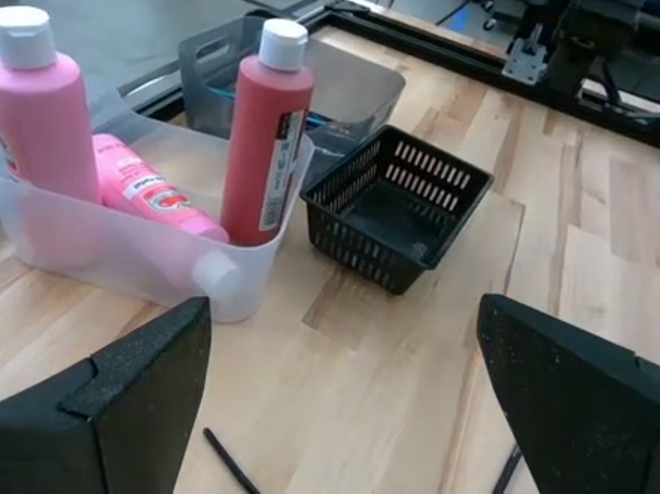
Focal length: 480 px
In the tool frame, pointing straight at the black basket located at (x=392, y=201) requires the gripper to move down.
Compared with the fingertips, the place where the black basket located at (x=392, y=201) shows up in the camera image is higher.
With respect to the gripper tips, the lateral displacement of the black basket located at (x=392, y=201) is 72 millimeters right.
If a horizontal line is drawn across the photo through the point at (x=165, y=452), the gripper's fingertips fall above it.
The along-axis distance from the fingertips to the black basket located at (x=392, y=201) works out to 335 millimeters.
